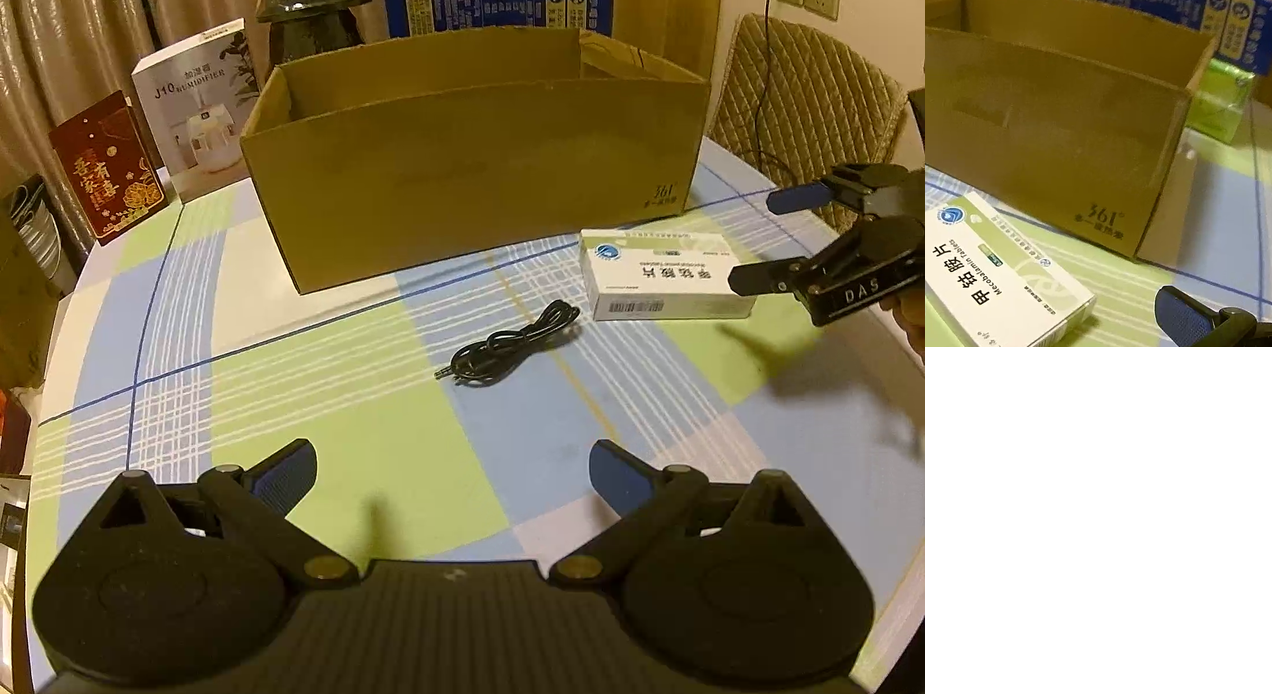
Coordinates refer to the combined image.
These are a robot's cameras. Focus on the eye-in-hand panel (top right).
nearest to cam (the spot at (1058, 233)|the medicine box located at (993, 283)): medicine box located at (993, 283)
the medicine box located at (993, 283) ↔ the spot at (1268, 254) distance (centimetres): 23
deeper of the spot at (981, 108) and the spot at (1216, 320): spot at (981, 108)
